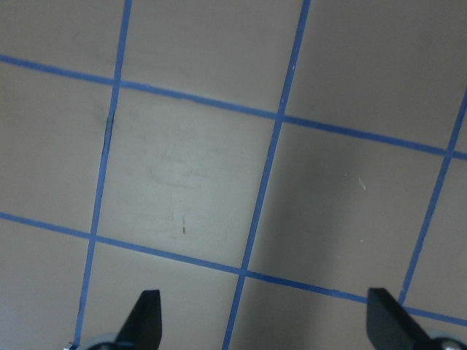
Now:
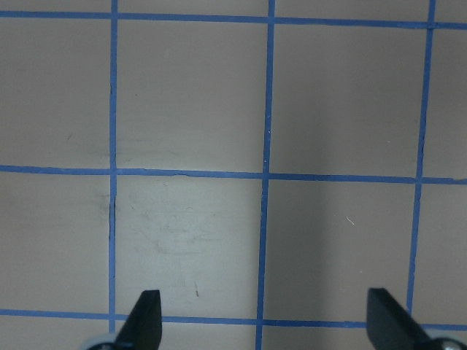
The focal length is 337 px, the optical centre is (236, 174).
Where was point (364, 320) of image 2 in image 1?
[354, 292]
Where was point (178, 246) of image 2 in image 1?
[172, 176]
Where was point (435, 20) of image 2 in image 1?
out of view
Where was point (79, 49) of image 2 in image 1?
out of view
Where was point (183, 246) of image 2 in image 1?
[177, 178]
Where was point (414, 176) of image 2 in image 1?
[444, 147]
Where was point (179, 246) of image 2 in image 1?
[173, 176]
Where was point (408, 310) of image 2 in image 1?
[405, 292]
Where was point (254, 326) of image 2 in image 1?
[236, 275]
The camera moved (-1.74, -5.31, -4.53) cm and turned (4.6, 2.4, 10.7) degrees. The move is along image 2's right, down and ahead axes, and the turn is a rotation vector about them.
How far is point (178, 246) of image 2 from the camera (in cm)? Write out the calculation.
Same point in image 1: (172, 176)
Lens distortion: small
With the camera's turn undone = (172, 176) rotated by (-4.6, -2.4, -10.7) degrees = (161, 216)
Shift in y = 216 - 246 = -30 px
Pixels from centre = 216 - 174 = 42 px
Depth = (focal length * move down - pixels from centre * move ahead) / shift = (337 * (-5.31) - 42 * (-4.53)) / (-30) = (-1789.47 - (-190.26)) / (-30) = -1599.21 / (-30) = 53.3 cm
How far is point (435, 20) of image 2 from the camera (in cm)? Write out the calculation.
Same point in image 1: out of view, so can't triangulate
Estimated depth: about 51.3 cm
